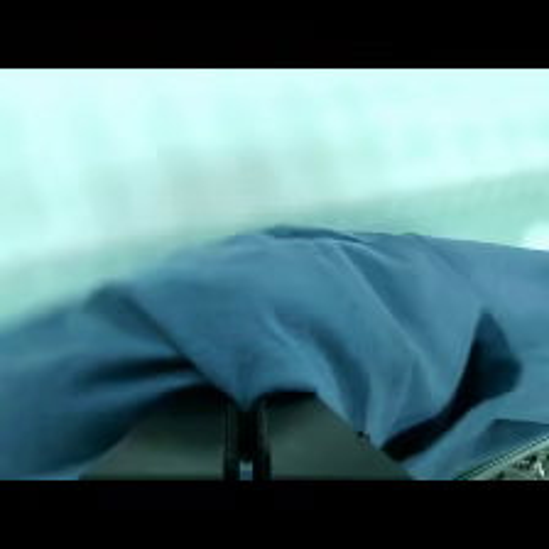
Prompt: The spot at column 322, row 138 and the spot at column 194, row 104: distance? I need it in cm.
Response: 14.8 centimeters

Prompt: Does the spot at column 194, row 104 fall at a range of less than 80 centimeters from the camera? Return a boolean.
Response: true

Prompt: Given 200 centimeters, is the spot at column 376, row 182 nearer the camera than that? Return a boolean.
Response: true

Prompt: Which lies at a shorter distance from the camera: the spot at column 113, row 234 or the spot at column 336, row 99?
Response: the spot at column 113, row 234

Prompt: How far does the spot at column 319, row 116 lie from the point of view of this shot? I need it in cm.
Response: 65.4 centimeters

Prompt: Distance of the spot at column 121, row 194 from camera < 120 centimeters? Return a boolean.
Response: true

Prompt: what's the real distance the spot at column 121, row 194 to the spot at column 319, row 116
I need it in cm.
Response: 25.0 centimeters

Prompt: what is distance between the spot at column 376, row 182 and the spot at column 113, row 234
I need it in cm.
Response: 30.3 centimeters

